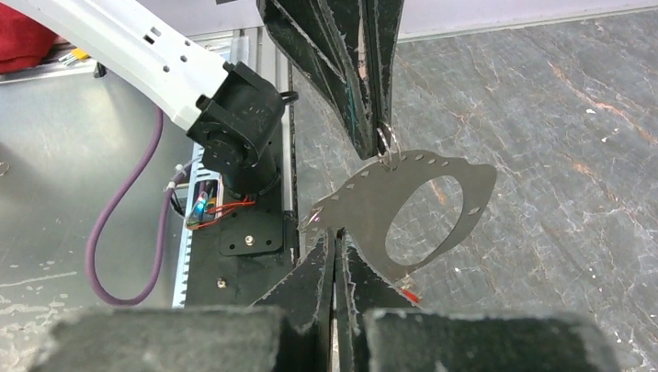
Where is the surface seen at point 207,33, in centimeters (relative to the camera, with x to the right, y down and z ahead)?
(-20.0, -25.2, 66.4)

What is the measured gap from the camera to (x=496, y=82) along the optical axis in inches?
21.20

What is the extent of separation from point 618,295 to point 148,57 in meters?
0.477

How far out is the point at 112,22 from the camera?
32.2 centimetres

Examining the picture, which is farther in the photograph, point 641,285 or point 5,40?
point 5,40

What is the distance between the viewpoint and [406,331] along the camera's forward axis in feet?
0.106

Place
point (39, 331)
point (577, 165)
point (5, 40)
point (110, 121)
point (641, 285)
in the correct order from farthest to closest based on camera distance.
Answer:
1. point (5, 40)
2. point (110, 121)
3. point (577, 165)
4. point (39, 331)
5. point (641, 285)

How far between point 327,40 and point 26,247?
1.569ft

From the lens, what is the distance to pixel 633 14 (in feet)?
1.930

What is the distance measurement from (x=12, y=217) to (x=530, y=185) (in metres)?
0.619

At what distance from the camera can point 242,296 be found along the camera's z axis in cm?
40.4

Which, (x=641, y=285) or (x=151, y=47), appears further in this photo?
(x=641, y=285)

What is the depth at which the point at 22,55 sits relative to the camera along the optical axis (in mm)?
641

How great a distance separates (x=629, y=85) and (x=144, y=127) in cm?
65.5

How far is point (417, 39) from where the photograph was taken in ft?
1.991

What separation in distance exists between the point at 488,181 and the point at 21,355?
516 millimetres

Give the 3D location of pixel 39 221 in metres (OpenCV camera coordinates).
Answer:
(-0.348, 0.043, 0.482)

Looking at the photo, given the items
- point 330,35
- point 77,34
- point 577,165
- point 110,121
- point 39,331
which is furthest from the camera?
point 110,121

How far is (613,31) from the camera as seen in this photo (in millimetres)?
572

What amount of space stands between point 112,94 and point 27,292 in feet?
0.997

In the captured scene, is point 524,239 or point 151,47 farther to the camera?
point 524,239

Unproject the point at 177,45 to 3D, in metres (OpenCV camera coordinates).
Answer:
(-0.131, -0.122, 0.350)

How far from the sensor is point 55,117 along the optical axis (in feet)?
1.920
